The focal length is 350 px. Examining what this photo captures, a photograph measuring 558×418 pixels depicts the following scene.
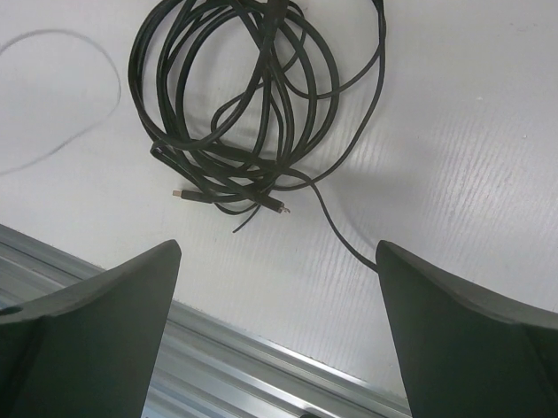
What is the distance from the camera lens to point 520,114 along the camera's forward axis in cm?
21.9

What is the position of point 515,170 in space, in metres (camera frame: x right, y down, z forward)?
(0.155, -0.025, 0.224)

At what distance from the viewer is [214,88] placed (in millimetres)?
280

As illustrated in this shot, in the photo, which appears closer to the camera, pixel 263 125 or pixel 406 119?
pixel 406 119

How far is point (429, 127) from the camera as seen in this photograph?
0.24 metres

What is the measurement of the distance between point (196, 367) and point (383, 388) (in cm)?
17.2

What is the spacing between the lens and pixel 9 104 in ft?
1.15

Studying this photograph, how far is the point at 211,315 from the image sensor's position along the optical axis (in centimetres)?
31.7

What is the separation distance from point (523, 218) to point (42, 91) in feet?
1.39

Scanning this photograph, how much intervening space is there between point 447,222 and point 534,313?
18.0cm

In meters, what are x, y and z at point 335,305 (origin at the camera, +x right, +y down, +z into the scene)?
(0.046, 0.077, 0.278)

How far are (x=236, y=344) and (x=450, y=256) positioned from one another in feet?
0.65

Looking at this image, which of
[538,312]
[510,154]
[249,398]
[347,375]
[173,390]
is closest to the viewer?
[538,312]

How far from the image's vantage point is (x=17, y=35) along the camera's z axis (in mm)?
333

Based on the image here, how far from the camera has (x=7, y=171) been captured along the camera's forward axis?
1.204 feet

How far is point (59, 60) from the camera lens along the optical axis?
0.32 m

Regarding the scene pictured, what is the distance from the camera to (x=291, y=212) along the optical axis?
0.907 ft

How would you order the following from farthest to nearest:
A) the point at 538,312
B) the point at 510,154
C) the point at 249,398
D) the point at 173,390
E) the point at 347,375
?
the point at 173,390
the point at 249,398
the point at 347,375
the point at 510,154
the point at 538,312

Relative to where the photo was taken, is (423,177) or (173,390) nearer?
(423,177)

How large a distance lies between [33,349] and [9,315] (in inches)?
0.52

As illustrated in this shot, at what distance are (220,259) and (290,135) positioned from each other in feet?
0.41

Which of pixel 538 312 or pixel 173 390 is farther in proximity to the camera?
pixel 173 390

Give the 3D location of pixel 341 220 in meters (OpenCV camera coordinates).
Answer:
(0.048, 0.008, 0.265)
